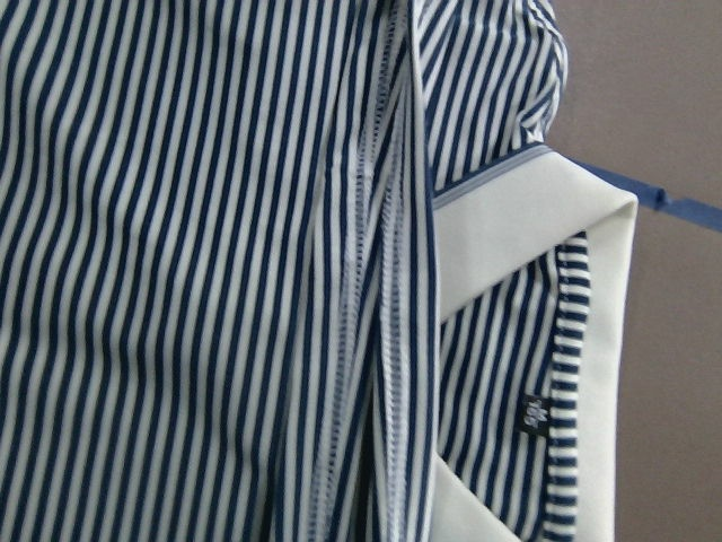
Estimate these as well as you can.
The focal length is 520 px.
depth from camera for the spot at (x=446, y=496)
Approximately 189 millimeters.
How far do you reckon the collar at (x=530, y=215) is from the spot at (x=176, y=422)?
Roughly 155 millimeters in a straight line.
Give me the range from the camera to the spot at (x=38, y=379).
Somewhere near 184 millimeters.
How far is the collar at (x=530, y=215) from where the picture was taken?
I'd estimate 206 millimeters.
Depth-wise, which is further back, the spot at (x=36, y=464) or the spot at (x=621, y=22)?
The spot at (x=621, y=22) is further.
Find the real distance, not the image one, between the spot at (x=220, y=102) and the spot at (x=375, y=277).
Around 92 millimeters, point to point.
